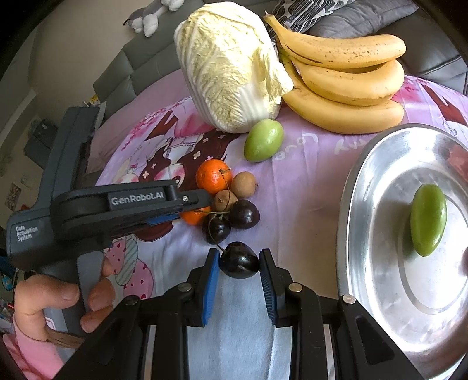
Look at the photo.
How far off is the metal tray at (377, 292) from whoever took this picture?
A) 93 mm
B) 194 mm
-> A)
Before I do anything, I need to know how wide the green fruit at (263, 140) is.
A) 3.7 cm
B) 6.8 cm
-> A)
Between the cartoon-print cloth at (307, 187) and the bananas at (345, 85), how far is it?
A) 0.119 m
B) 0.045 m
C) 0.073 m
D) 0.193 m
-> A)
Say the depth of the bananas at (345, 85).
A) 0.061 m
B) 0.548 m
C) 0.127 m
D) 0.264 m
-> C)
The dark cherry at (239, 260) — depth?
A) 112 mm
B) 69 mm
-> A)
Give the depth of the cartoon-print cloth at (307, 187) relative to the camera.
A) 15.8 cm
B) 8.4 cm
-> A)
